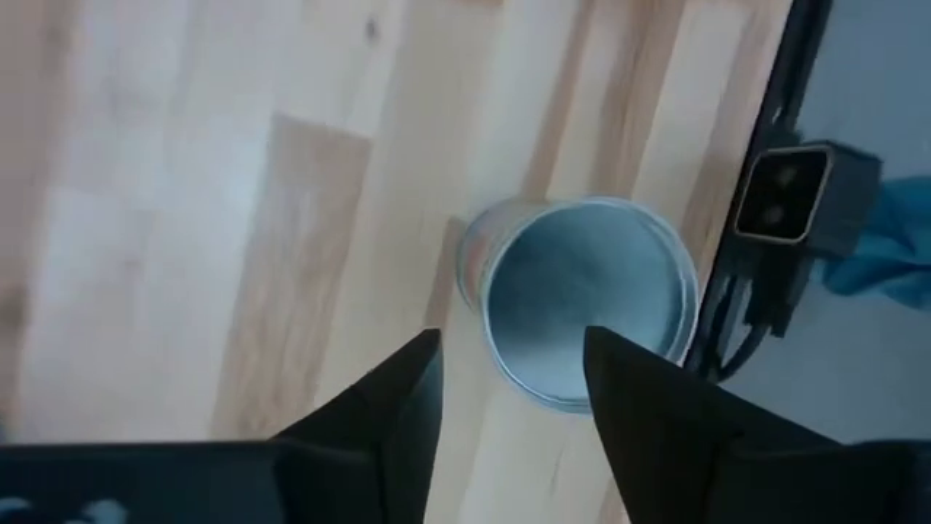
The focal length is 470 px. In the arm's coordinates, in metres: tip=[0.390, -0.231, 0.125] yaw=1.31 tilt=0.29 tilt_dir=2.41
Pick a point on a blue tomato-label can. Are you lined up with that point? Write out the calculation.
Blue tomato-label can: pixel (582, 297)
Where the gripper would land: (458, 285)
Gap right in the picture ≈ 0.034 m
Gap up in the picture ≈ 0.005 m, ignoring height (the point only appears below the landing spot because of the viewpoint)
Picture right, in the arm's axes = (cos(yaw), sin(yaw)) = (cos(1.31), sin(1.31)) = (0.258, 0.966)
Picture up, in the arm's axes = (-sin(yaw), cos(yaw)) = (-0.966, 0.258)
Move = gap right · picture right + gap up · picture up = 0.034 · (0.258, 0.966) + 0.005 · (-0.966, 0.258) = (0.004, 0.034) m
New position = tip + move = (0.390, -0.231) + (0.004, 0.034) = (0.394, -0.197) m
Distance to move = √(0.004² + 0.034²) = 0.034 m
Lined up (within 0.02 m)? 0.034 ≥ 0.02, so no
